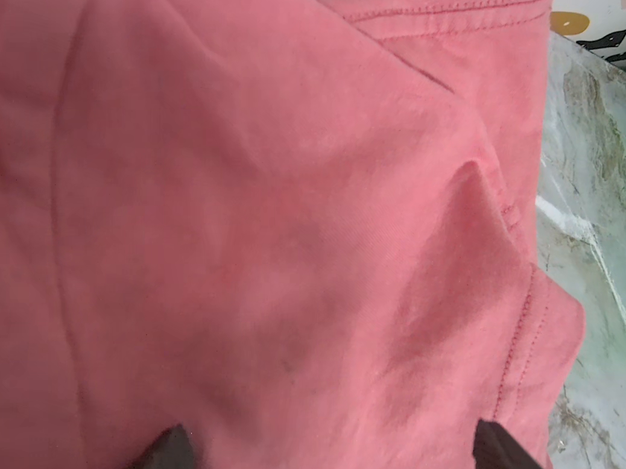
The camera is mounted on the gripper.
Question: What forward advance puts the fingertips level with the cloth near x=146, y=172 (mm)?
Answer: 32

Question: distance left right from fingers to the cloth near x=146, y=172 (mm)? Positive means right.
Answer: -44

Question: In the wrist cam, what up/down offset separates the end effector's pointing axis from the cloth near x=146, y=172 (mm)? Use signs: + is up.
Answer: 53

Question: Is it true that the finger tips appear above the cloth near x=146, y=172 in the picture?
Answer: no

